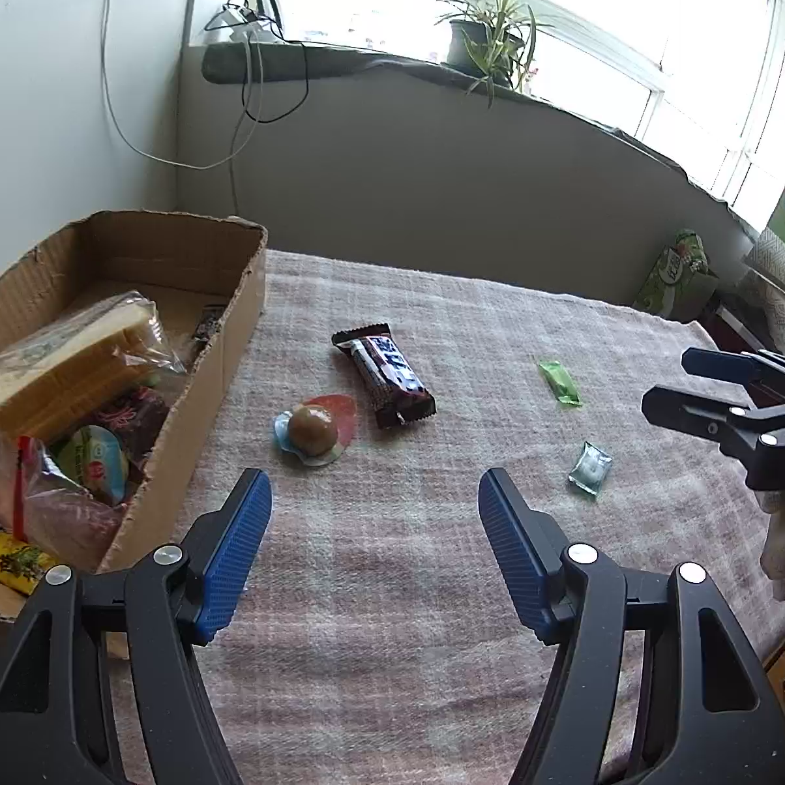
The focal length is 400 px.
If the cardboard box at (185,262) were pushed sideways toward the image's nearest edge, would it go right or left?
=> Left.
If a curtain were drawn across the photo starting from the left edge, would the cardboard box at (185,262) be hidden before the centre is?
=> Yes.
